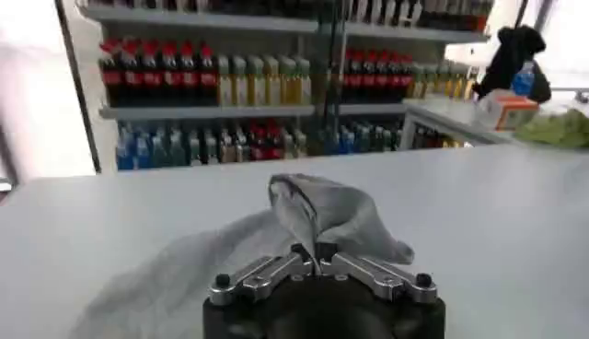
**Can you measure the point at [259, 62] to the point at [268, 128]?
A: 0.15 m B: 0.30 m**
B: 0.30 m

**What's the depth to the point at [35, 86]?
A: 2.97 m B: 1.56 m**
B: 1.56 m

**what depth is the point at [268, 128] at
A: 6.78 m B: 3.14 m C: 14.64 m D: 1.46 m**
D: 1.46 m

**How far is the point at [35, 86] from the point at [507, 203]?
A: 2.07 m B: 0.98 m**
A: 2.07 m

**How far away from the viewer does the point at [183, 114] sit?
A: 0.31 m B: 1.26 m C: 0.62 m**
B: 1.26 m

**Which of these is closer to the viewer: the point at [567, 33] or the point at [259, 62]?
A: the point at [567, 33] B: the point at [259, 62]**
B: the point at [259, 62]

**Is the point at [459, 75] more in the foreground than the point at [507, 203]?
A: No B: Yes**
A: No

